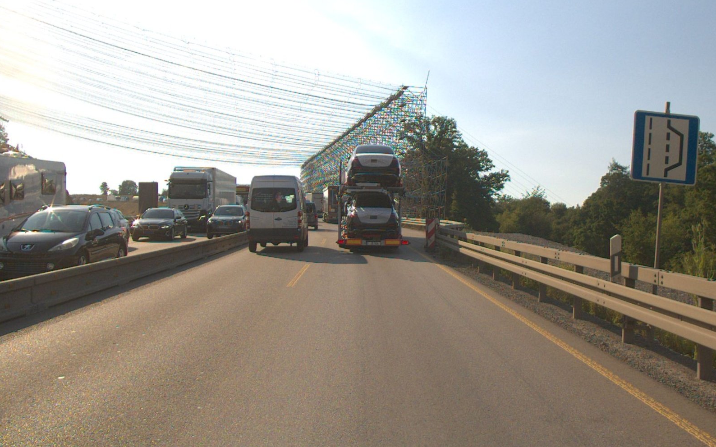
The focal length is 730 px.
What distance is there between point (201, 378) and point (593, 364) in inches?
151

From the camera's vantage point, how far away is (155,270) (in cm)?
1713

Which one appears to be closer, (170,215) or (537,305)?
(537,305)

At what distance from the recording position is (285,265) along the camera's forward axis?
20.3m

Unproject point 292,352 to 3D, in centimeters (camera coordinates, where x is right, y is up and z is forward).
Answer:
(-70, -132, 791)

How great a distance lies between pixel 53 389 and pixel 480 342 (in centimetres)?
453

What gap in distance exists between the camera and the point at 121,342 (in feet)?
28.6

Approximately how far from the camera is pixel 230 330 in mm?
9436

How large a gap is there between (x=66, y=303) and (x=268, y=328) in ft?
13.5

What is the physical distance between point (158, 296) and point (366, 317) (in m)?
4.51

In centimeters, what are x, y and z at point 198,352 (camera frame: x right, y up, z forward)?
(-172, -133, 803)

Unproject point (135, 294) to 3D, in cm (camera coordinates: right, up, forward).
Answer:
(-405, -123, 1356)

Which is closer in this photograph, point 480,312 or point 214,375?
point 214,375

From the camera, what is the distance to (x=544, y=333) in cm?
920

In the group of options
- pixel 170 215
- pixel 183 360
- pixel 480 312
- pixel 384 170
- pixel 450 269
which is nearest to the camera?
pixel 183 360

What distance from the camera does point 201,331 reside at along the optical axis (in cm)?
944

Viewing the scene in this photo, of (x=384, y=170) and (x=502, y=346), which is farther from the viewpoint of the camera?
(x=384, y=170)

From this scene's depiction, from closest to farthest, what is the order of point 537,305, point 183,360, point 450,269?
point 183,360 < point 537,305 < point 450,269

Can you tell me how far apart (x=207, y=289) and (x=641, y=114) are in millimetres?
8754

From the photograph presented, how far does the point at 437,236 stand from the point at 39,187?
14466 mm

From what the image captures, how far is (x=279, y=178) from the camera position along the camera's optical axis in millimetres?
25206

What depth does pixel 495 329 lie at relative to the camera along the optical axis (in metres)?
9.45

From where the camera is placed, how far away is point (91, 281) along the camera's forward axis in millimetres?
13230
